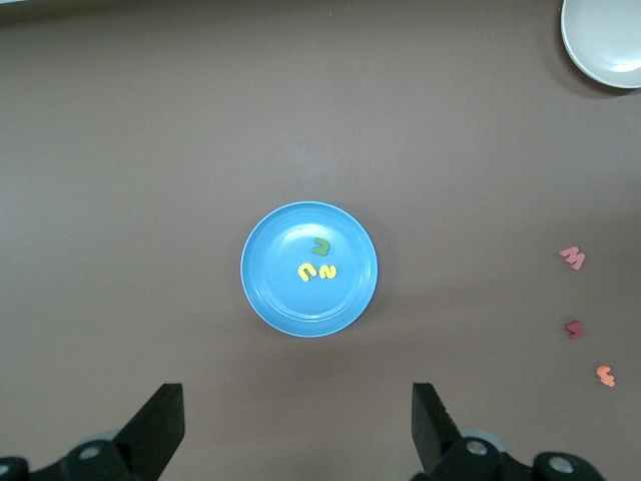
(1) how far r the fingers from the blue plate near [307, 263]
(Unit: centimeters)
Solution: 41.7
